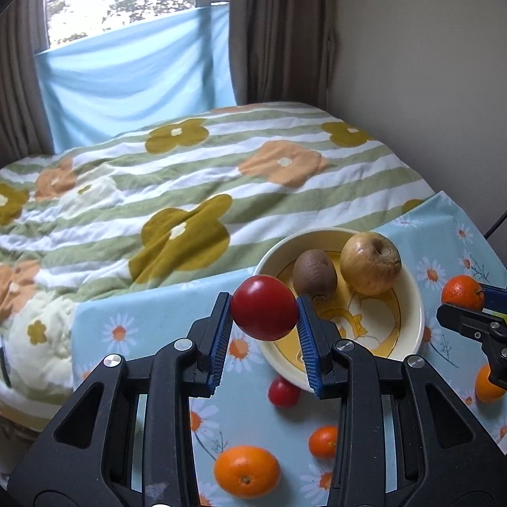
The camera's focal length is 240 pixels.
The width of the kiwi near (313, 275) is 49 mm.
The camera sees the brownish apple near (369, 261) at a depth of 226 mm.
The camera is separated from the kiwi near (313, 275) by 246 mm.
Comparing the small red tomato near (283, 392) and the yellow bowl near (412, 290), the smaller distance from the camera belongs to the small red tomato.
